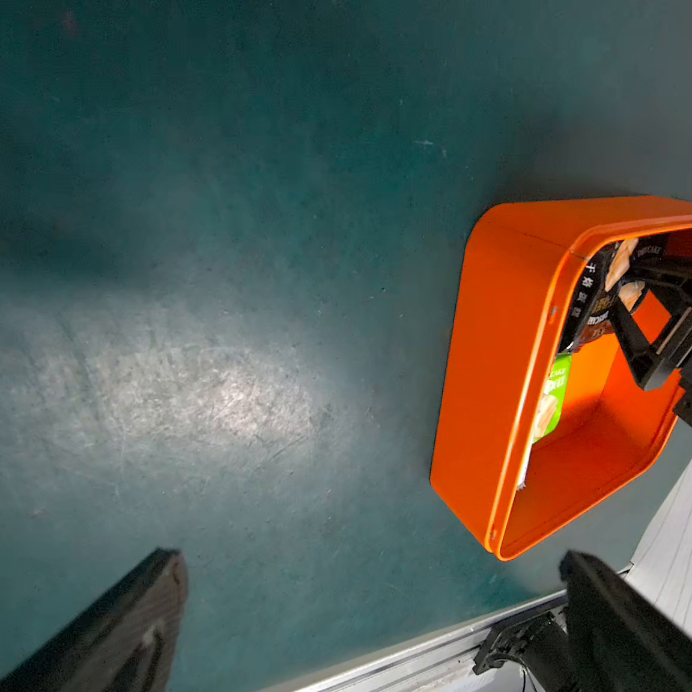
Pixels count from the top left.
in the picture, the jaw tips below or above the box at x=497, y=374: below
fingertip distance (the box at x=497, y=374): 4.6 in
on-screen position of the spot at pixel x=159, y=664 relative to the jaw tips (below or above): below
